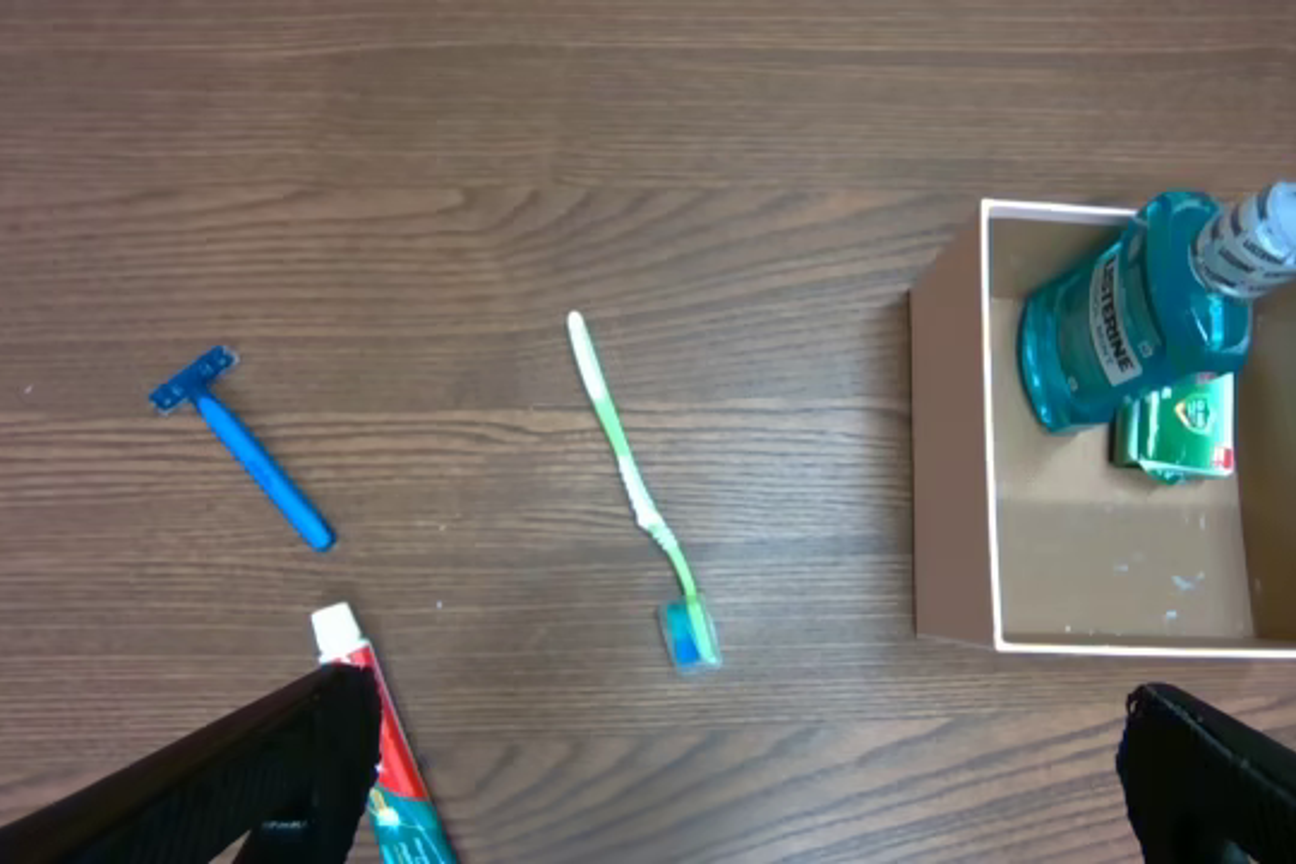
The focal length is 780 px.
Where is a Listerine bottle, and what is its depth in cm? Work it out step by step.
Location: (1136, 322)
Edge pixels: (1124, 234), (1229, 371)
Apparent size = sqrt((1229 - 1124)**2 + (371 - 234)**2) = 173 px
Actual size ~ 6.9 cm
Depth = focal length * actual size / apparent size = 780 * 6.9 / 173 = 31.1 cm
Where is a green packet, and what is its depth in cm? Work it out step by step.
Location: (1172, 428)
Edge pixels: (1114, 429), (1232, 429)
Apparent size = 1232 - 1114 = 118 px
Actual size ~ 6.0 cm
Depth = focal length * actual size / apparent size = 780 * 6.0 / 118 = 39.7 cm
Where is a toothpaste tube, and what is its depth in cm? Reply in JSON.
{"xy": [404, 819], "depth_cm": 33.8}
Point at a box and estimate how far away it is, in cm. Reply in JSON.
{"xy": [1083, 560], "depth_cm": 40.4}
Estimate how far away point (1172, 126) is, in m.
0.464
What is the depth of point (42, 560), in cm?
35.8
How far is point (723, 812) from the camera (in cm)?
36.5
